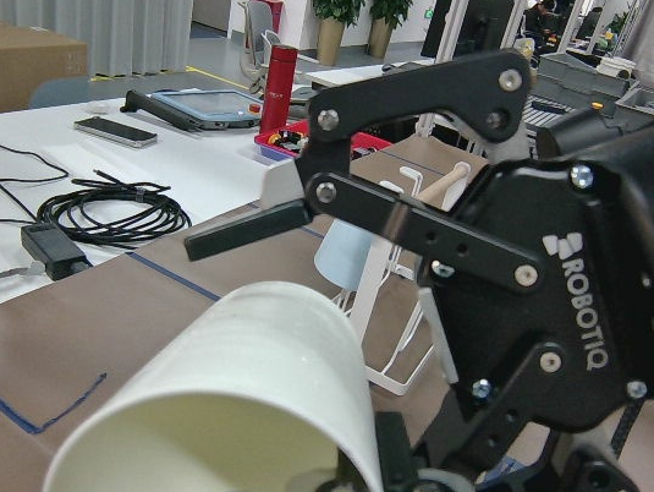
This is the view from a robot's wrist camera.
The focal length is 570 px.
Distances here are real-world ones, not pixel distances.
Let me check the distance from the spot at (622, 360) to the spot at (218, 345). Tell me briefly. Around 11.2 cm.
Work out how far the spot at (136, 233) is from the cup located at (220, 424). Tell me briefly. 73.9 cm
How far does the cup located at (220, 424) lie from the point of view of this shot? Tell me briefly. Roughly 18.2 cm.
